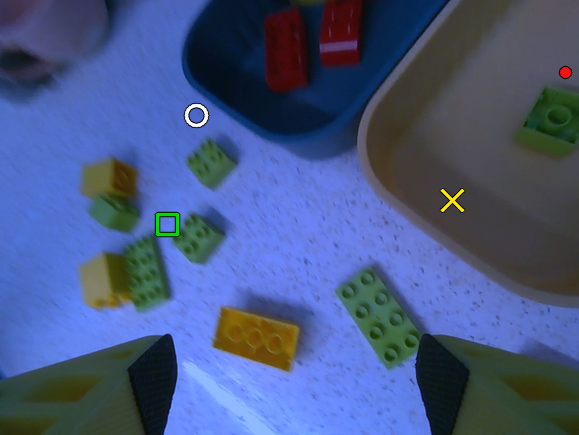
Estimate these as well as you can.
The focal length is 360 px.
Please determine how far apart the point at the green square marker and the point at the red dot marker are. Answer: 0.329 metres
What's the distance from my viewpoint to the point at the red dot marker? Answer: 0.237 metres
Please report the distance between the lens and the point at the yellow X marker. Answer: 0.244 metres
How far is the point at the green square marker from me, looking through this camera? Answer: 0.326 metres
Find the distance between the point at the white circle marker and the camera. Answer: 0.341 metres
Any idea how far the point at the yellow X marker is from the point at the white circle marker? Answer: 0.242 metres
